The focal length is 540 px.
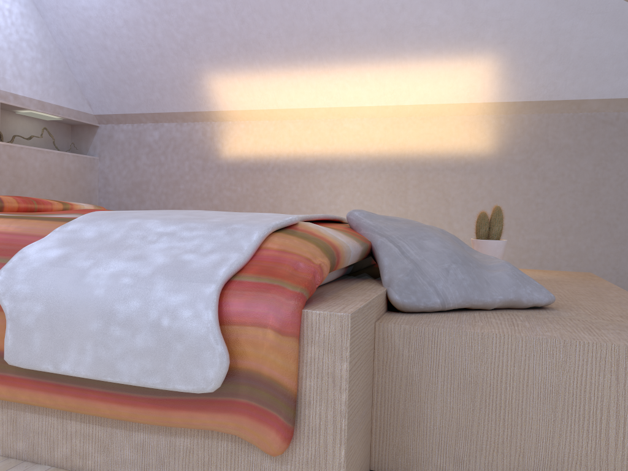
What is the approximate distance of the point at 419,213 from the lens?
12.9ft

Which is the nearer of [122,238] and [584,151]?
[122,238]

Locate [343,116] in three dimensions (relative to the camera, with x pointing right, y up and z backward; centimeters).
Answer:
(22, 88, -405)

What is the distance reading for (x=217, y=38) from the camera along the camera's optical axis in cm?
384

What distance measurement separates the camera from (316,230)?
119 centimetres

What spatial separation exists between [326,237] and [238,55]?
3072 mm

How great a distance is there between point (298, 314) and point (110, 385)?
38 cm

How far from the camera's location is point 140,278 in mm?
976

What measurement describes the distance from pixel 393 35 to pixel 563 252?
183 centimetres

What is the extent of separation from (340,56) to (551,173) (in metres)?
1.63

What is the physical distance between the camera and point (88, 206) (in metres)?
3.05

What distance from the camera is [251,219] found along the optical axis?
114cm

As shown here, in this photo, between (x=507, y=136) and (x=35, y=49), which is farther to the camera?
(x=35, y=49)

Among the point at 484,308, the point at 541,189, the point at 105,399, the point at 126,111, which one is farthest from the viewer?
the point at 126,111

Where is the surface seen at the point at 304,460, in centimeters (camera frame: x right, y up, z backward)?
(-2, -38, -92)

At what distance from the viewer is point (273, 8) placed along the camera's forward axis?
3.58 m

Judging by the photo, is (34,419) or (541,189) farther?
(541,189)

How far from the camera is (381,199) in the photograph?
157 inches

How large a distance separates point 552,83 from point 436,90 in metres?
0.73

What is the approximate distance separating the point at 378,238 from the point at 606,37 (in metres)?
2.67

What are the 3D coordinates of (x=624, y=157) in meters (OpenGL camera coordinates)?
(2.00, 0.50, -3.51)

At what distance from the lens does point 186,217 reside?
1181 mm

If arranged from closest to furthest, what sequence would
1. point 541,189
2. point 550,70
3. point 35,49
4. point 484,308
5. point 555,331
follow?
point 555,331 < point 484,308 < point 550,70 < point 541,189 < point 35,49
